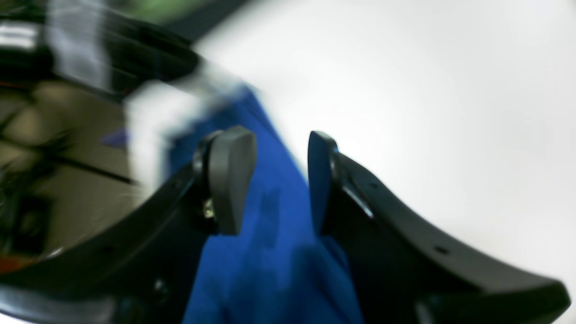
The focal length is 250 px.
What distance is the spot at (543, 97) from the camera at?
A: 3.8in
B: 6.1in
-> B
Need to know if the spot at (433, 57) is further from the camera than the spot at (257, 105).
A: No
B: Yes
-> A
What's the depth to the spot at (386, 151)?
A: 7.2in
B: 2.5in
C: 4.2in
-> A
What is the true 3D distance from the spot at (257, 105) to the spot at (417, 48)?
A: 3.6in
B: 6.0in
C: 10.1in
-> B
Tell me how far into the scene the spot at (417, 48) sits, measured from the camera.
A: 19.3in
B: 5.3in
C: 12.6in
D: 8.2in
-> D
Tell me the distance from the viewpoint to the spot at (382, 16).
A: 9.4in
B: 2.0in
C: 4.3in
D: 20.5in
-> A
